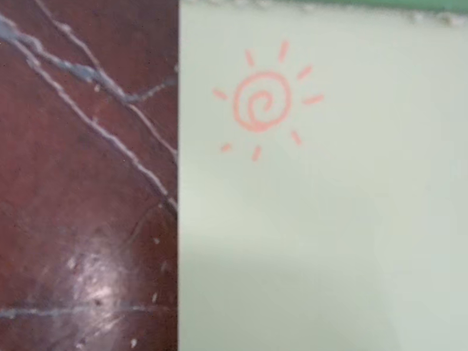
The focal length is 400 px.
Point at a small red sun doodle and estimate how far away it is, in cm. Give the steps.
Location: (262, 99)
Edge pixels: (233, 121), (310, 76)
Size in pixels = sqrt((310 - 233)^2 + (121 - 76)^2) = 89 px
True size: about 1.7 cm
Depth = focal length * true size / size in pixels = 400 * 1.7 / 89 = 7.6 cm
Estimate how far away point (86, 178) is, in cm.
9.2
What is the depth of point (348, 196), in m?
0.083
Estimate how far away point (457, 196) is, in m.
0.086
